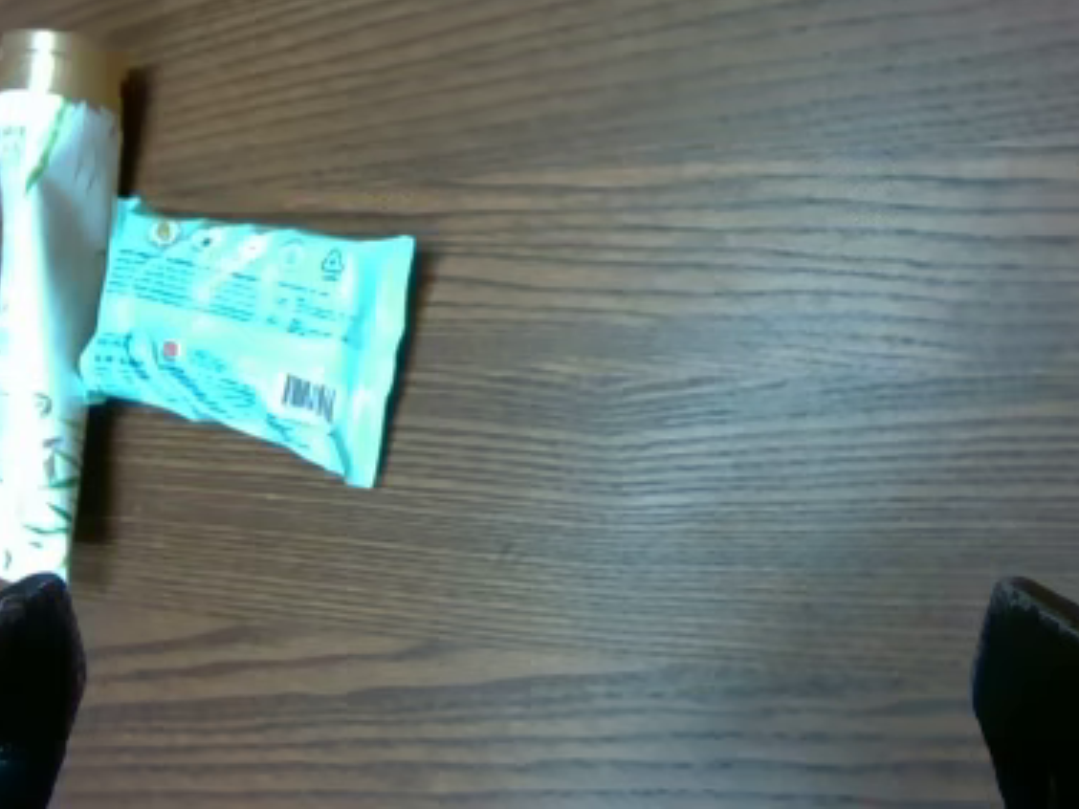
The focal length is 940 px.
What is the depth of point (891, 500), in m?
0.282
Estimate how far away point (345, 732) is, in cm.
32.2
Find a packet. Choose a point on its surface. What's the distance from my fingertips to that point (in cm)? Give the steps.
Where the fingertips would meet: at (520, 630), depth ≈ 9.5 cm
Packet: at (248, 337), depth ≈ 33.3 cm
Forward = object depth - fingertip depth = 33.3 - 9.5 = 23.8 cm
Right of the fingertips ≈ -9.8 cm
Down from the fingertips ≈ -1.7 cm
Straight-line distance = √(forward² + right² + down²) = √(23.8² + (-9.8)² + (-1.7)²) = 25.8 cm
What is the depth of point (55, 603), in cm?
9.2
